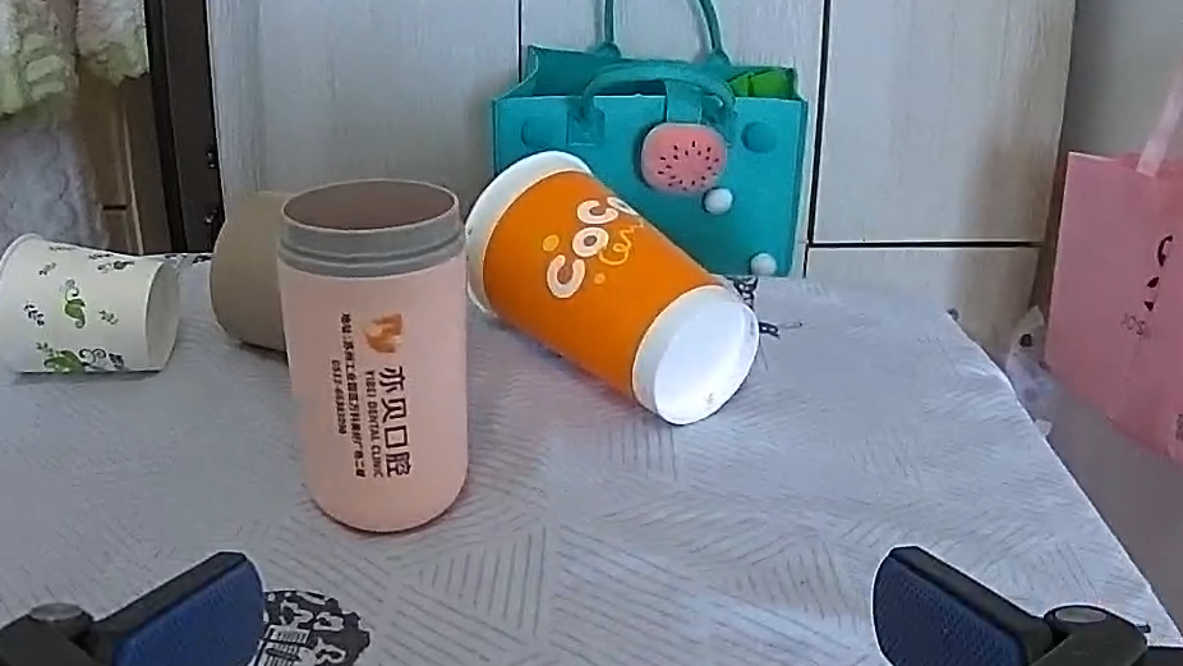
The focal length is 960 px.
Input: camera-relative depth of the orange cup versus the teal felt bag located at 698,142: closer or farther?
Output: closer
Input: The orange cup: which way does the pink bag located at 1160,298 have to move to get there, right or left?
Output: left
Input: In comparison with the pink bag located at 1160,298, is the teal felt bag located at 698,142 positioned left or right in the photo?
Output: left
